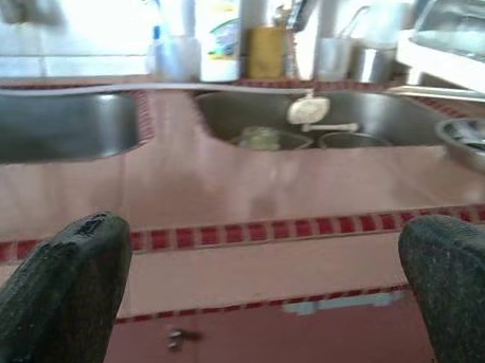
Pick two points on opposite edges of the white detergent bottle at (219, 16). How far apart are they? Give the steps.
True span ≈ 7.5 cm
Endpoints: (195, 16), (239, 17)
Span in the image = √((239 - 195)² + (17 - 16)²) = 44 px
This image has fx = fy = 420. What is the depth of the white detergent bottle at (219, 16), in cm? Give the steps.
Depth = focal length · true span / span in the image = 420 · 7.5 / 44 = 71.6 cm
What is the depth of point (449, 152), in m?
0.493
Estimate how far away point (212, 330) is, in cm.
45.6
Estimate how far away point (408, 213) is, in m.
0.374
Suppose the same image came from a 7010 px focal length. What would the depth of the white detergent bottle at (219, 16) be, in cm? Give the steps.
Depth = focal length · true span / span in the image = 7010 · 7.5 / 44 = 1194.9 cm
